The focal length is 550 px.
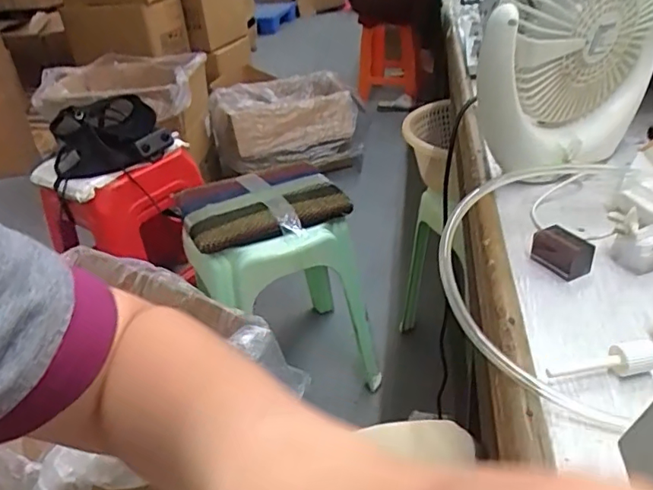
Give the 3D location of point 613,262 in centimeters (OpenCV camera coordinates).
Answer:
(21.9, 1.4, 41.6)

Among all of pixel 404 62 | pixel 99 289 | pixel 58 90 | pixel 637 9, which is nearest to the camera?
pixel 99 289

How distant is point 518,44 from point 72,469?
58.4cm

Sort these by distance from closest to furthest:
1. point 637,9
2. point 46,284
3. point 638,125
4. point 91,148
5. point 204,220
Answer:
point 46,284, point 637,9, point 638,125, point 204,220, point 91,148

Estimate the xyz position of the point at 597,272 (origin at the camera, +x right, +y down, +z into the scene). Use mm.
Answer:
(205, 20, 414)

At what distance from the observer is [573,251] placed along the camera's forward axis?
40.0 centimetres

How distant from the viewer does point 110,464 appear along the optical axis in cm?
59.5

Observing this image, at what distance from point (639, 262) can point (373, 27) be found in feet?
8.356

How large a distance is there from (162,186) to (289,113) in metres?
0.890

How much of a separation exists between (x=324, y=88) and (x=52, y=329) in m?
1.942

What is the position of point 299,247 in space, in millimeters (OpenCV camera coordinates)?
(-48, 5, 1003)

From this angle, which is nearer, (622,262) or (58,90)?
(622,262)

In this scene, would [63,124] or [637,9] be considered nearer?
[637,9]

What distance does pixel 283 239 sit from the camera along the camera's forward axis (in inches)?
39.84

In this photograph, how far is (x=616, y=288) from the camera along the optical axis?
397 millimetres

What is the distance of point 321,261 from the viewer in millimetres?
1005

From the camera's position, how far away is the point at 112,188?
1.270 metres

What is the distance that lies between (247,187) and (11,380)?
0.941 meters

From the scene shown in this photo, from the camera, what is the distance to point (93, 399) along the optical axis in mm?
248

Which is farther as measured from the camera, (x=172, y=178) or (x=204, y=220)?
(x=172, y=178)

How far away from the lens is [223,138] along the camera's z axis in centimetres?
216.0

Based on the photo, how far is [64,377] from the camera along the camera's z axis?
246 mm

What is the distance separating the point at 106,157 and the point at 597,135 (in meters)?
1.076
